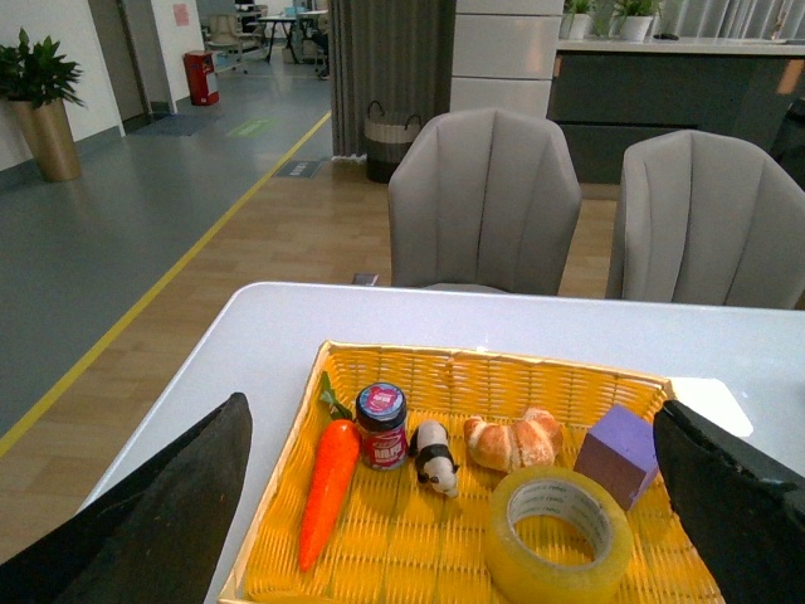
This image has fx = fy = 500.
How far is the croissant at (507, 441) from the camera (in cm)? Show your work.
True size ≈ 9.0 cm
Edge pixels: (469, 447), (561, 433)
Size in pixels = √((561 - 469)² + (447 - 433)²) = 93 px
Distance = focal length · true size / size in pixels = 500 · 9.0 / 93 = 48.4 cm
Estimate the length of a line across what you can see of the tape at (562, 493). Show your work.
True size ≈ 11.2 cm
Edge pixels: (486, 535), (632, 535)
Size in pixels = 632 - 486 = 146 px
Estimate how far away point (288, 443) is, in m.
0.439
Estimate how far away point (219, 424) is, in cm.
8.7
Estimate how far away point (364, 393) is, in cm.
46.6
